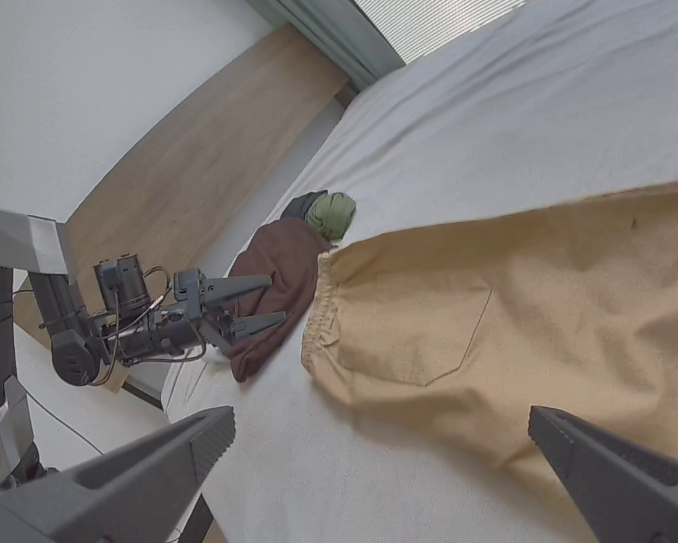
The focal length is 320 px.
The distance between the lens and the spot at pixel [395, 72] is 46.2 inches.
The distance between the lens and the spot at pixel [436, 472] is 8.5 inches.
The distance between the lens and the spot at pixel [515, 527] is 6.0 inches.
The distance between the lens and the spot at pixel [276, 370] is 18.5 inches.
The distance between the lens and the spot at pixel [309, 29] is 46.3 inches.
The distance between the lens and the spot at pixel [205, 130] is 39.7 inches.
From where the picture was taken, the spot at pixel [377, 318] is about 12.5 inches away.
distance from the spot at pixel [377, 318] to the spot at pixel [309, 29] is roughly 55.0 inches
